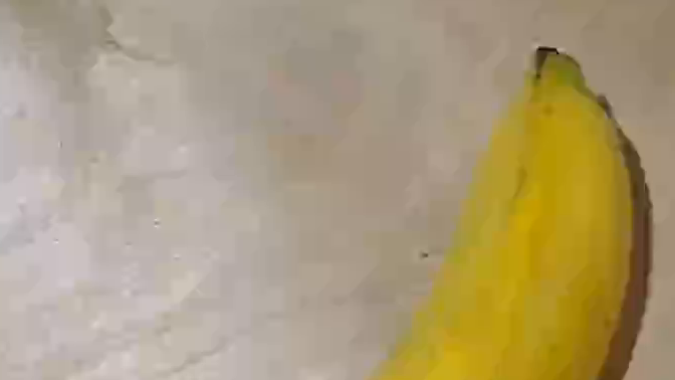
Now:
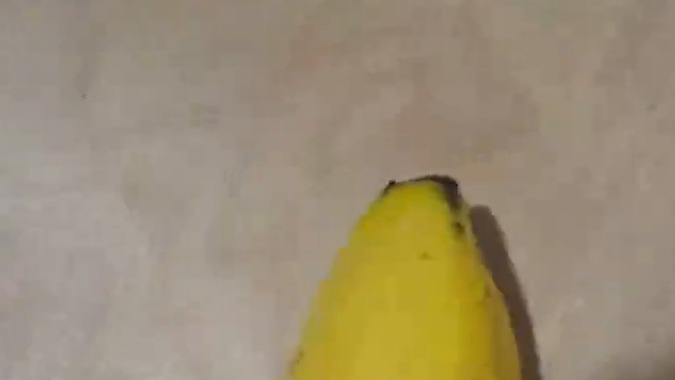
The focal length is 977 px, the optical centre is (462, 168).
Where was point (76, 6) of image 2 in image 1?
out of view
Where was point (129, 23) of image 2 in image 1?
out of view
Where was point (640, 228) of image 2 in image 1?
out of view
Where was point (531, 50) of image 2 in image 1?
out of view
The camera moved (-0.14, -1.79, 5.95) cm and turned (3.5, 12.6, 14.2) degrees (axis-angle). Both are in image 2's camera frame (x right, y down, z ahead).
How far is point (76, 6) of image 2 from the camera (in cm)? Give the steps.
Same point in image 1: out of view, so can't triangulate
Depth ≈ 22.0 cm
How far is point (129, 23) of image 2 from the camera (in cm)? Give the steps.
Same point in image 1: out of view, so can't triangulate
Depth ≈ 21.4 cm
